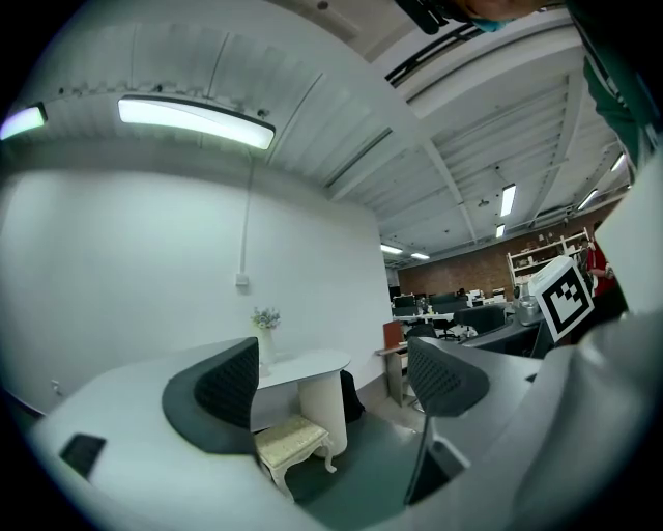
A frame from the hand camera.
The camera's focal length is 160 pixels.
- the depth at the spot at (402, 299)? A rough figure will do. Reply in plain English.
- Approximately 165 inches.
- closest to cam between the spot at (437, 163) and the spot at (220, 300)? Reply in plain English.
- The nearer one is the spot at (220, 300).
- How far does the spot at (449, 176) lie from the point of view of this shot? A rough figure will do. Reply in plain English.
- Its depth is about 62 inches.
- I want to know how far the spot at (252, 263) is from the camera. A rough figure will do. Reply in plain English.
- About 47 inches.
